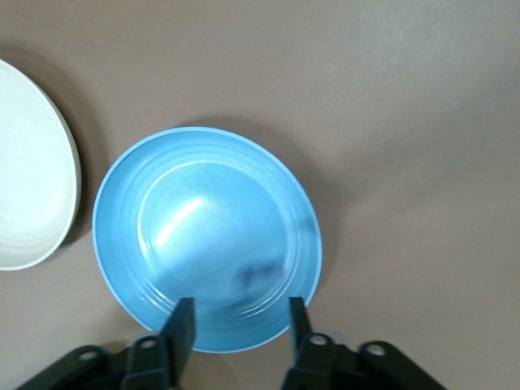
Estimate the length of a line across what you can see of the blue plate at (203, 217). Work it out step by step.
Real size: about 19.6 cm
Opposite edges: (99, 190), (315, 285)
Size in the image = sqrt((315 - 99)^2 + (285 - 190)^2) = 236 px
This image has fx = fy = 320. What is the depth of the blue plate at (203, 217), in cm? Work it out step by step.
Distance = focal length * real size / size in the image = 320 * 19.6 / 236 = 26.6 cm
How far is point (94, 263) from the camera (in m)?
0.316
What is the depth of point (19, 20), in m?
0.272
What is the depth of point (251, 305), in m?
0.283
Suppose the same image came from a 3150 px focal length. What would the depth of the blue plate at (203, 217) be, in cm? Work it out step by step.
Distance = focal length * real size / size in the image = 3150 * 19.6 / 236 = 261.6 cm
